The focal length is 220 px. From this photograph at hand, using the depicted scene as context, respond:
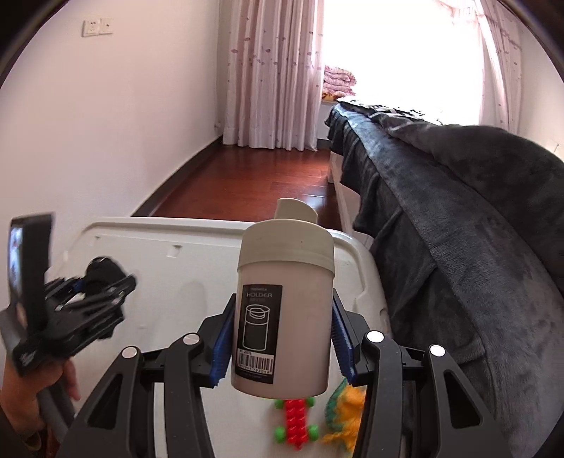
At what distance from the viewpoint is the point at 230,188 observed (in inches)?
48.17

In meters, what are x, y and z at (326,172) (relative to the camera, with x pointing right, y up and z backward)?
(0.297, 0.506, -1.441)

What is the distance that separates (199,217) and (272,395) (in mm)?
1033

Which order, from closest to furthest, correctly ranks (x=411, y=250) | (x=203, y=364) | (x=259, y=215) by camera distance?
(x=203, y=364) → (x=411, y=250) → (x=259, y=215)

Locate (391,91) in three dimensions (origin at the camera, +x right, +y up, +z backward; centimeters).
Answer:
(102.2, 146.6, -149.9)

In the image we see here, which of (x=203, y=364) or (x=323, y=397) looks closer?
(x=203, y=364)

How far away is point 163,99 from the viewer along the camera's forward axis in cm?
84.1

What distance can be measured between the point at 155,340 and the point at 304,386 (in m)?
0.232

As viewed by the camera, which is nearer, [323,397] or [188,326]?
[323,397]

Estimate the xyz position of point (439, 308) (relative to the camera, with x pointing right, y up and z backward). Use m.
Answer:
(0.154, -0.063, -0.169)

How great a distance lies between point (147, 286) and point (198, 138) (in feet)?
4.763

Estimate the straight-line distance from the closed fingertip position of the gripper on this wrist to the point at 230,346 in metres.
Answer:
0.051

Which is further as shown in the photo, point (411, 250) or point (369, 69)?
point (369, 69)

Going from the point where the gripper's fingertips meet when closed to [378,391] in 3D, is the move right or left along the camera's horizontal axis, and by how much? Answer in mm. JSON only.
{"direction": "right", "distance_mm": 26}

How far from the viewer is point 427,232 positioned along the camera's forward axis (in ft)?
0.702

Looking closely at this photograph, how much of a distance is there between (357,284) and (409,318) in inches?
3.84

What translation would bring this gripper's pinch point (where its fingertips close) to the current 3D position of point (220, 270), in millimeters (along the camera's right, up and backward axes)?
(-95, -2, -181)

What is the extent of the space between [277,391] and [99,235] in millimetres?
491

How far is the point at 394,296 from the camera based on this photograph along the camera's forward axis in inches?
10.25

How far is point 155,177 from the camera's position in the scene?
0.984m

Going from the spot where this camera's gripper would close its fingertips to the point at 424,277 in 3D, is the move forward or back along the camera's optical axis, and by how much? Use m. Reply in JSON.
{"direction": "forward", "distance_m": 0.069}

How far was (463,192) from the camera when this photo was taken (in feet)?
0.750

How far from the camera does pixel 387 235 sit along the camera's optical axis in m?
0.312

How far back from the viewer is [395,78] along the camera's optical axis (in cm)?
141.1

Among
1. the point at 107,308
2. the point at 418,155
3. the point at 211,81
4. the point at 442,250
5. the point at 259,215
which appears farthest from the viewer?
the point at 211,81

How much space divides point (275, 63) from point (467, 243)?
1737 millimetres

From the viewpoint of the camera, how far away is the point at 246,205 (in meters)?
1.091
